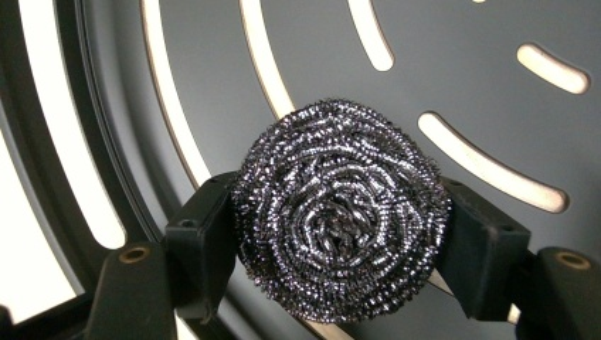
Any idea how wide the round steel-wool scourer at <340, 199> is? Measure in metres.
~0.047 m
